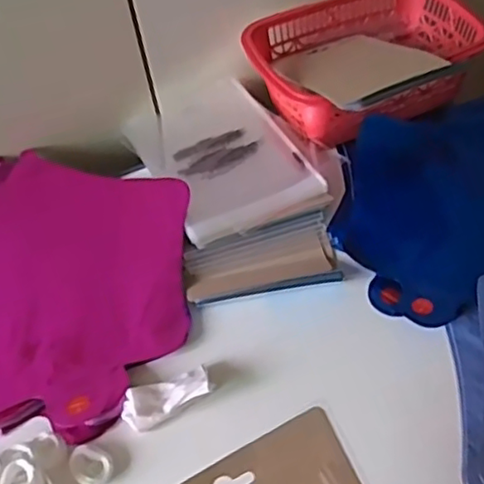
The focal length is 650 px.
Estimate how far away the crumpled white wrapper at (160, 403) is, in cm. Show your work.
Edge pixels: (120, 415), (211, 386)
Actual span ≈ 6.4 cm
Apparent span = √((211 − 120)² + (415 − 386)²) = 96 px
Distance from the camera = focal length × actual span ÷ apparent span = 650 × 6.4 ÷ 96 = 43.3 cm
